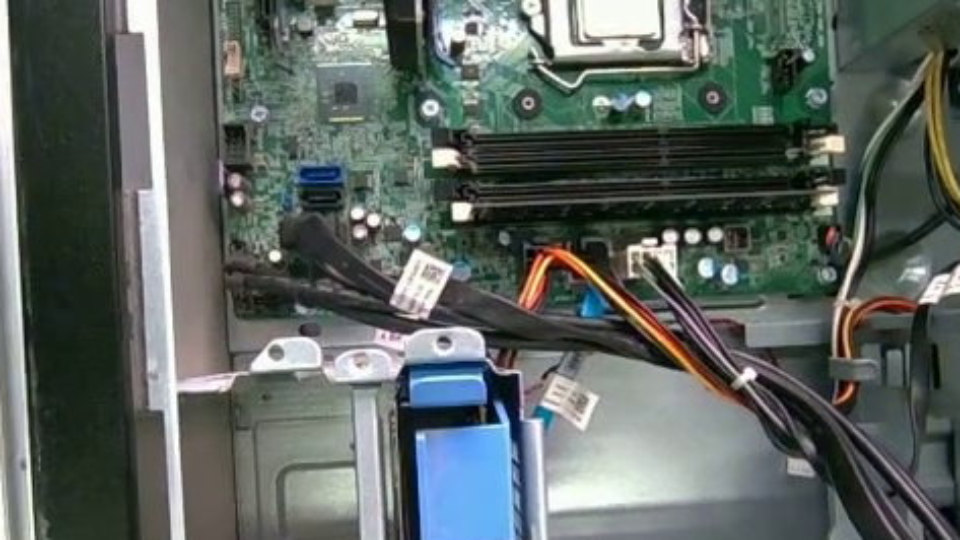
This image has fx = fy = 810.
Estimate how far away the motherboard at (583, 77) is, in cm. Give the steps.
True size ≈ 24.3 cm
Opposite edges: (222, 77), (829, 77)
Size in pixels = 829 - 222 = 607 px
Depth = focal length × true size / size in pixels = 810 × 24.3 / 607 = 32.4 cm
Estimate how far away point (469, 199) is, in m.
0.302
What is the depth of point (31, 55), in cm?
15.4
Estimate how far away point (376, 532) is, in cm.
17.7
